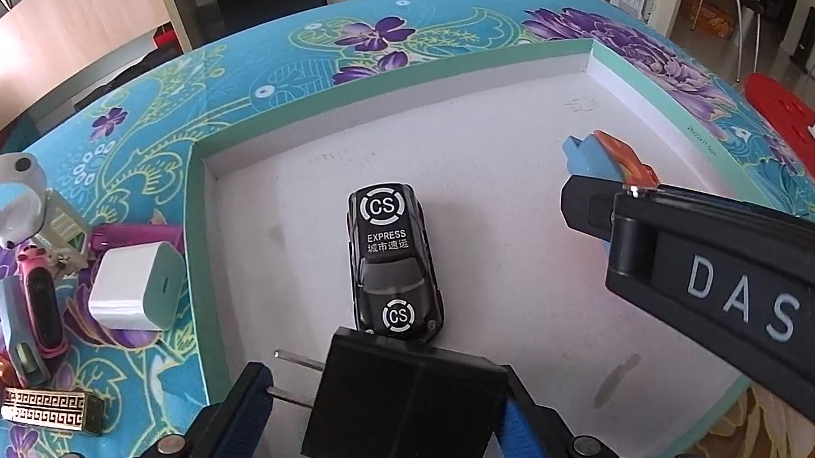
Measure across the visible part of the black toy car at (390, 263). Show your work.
Real size ≈ 3.1 cm
Endpoints: (350, 267), (432, 260)
Apparent size = √((432 − 350)² + (267 − 260)²) = 82 px
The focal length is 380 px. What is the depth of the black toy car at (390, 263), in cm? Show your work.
Distance = focal length × real size / apparent size = 380 × 3.1 / 82 = 14.4 cm
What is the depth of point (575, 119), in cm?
21.0
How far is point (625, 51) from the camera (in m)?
0.257
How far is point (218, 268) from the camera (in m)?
0.173
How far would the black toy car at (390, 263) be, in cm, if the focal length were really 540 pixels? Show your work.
Distance = focal length × real size / apparent size = 540 × 3.1 / 82 = 20.4 cm
